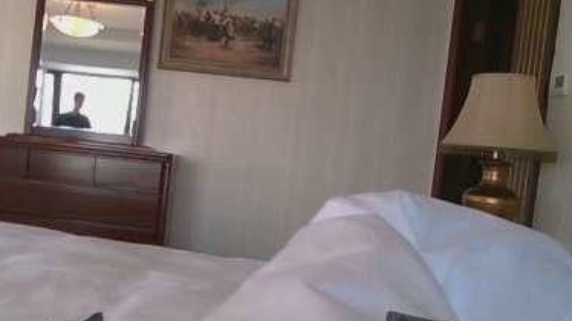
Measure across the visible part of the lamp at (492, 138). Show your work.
Actual size ≈ 31.7 cm
Edges: (455, 120), (534, 158)
Apparent size = √((534 − 455)² + (158 − 120)²) = 88 px
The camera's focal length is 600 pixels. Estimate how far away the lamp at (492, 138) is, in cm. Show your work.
Distance = focal length × actual size / apparent size = 600 × 31.7 / 88 = 216.1 cm
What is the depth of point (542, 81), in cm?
244.7
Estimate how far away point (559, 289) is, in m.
0.512
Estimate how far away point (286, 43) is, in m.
3.583
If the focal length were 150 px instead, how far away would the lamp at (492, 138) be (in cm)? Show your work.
Distance = focal length × actual size / apparent size = 150 × 31.7 / 88 = 54.0 cm
